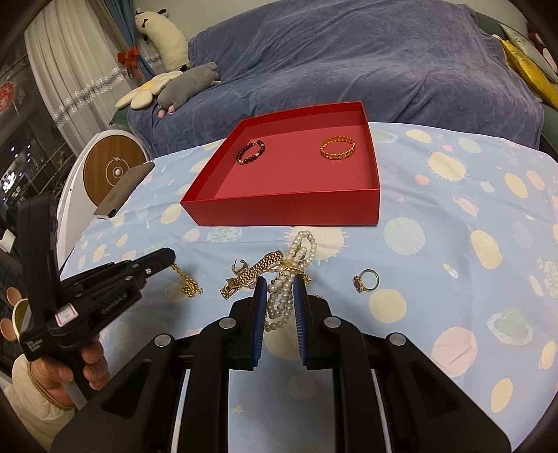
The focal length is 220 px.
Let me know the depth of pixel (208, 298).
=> 8 inches.
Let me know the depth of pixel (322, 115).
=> 14 inches.
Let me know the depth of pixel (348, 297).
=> 7 inches.
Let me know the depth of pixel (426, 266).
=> 7 inches.
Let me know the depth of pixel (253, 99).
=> 31 inches.
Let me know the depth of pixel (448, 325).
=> 5 inches.
